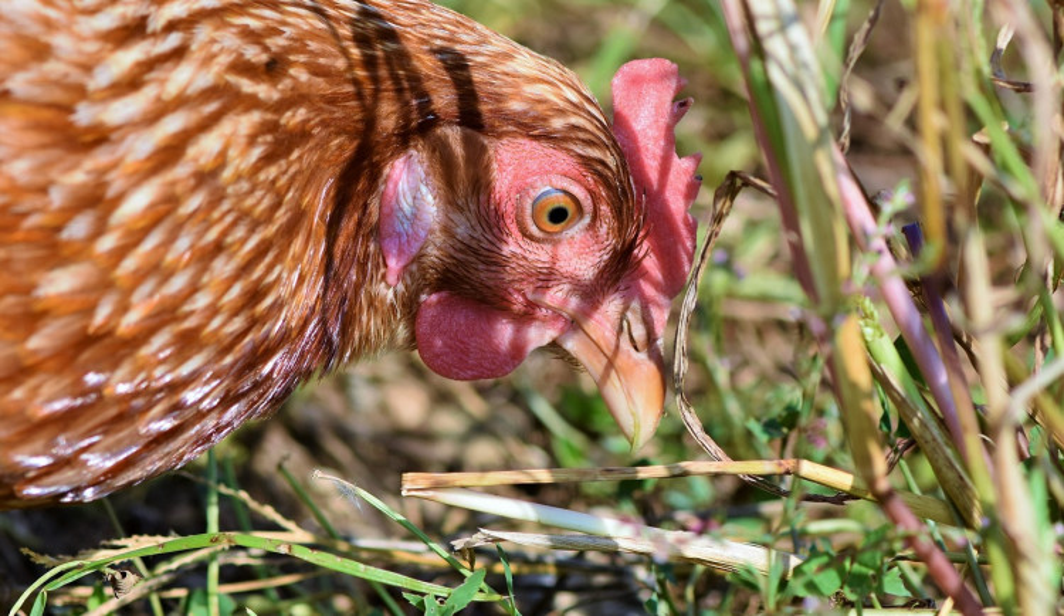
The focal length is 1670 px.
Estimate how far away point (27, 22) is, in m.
0.264
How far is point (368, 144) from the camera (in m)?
0.290
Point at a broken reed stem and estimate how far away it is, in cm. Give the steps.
Pixel: (671, 473)
Opposite edges: (407, 473), (948, 507)
Apparent size = √((948 - 407)² + (507 - 473)²) = 542 px
Physical size ≈ 8.8 cm
Distance from the camera = focal length · physical size / apparent size = 1670 · 8.8 / 542 = 27.1 cm
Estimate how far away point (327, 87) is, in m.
0.283
